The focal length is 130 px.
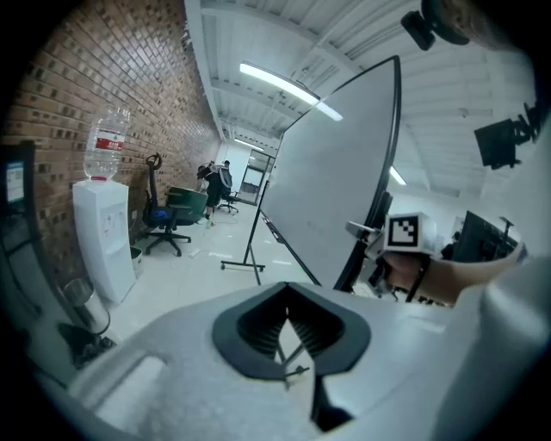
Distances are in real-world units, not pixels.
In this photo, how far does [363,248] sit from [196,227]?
2.398m

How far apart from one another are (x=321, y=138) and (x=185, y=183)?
9.483 feet

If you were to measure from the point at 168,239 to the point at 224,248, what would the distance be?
754 mm

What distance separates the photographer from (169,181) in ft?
5.369

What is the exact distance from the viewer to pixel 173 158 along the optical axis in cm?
154.2

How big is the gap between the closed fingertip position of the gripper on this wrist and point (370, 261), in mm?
216

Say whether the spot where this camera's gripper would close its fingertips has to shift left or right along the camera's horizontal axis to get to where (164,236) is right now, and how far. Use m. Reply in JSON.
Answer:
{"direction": "left", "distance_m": 1.354}

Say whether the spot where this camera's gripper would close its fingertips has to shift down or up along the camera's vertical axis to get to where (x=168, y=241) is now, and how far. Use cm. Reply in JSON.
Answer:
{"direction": "down", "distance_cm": 21.0}

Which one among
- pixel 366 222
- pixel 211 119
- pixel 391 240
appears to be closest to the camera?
pixel 391 240

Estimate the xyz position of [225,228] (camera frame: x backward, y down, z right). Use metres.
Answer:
(-2.469, 0.188, -1.061)

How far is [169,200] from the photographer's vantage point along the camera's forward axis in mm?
1412

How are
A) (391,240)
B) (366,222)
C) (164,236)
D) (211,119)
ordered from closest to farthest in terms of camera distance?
(391,240)
(366,222)
(164,236)
(211,119)

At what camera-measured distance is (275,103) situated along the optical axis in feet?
6.614

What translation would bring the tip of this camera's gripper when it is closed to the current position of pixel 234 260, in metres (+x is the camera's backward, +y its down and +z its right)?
(-1.479, 0.484, -0.587)

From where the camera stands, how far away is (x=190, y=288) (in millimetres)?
929

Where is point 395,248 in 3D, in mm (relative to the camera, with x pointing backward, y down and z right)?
(-168, 48, 191)

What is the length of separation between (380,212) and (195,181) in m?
3.680

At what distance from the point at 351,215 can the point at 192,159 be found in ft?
10.198

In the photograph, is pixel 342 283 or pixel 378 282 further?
pixel 342 283

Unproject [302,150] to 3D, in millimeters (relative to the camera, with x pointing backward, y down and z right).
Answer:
(-630, -364, 123)

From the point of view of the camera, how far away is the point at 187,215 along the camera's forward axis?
1.232m

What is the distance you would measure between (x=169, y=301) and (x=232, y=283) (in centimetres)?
60.4

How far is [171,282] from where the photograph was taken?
34.99 inches

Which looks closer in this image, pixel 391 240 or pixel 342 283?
pixel 391 240

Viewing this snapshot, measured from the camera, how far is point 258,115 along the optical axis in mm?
2711

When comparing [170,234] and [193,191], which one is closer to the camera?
[170,234]

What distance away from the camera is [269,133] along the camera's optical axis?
3379 millimetres
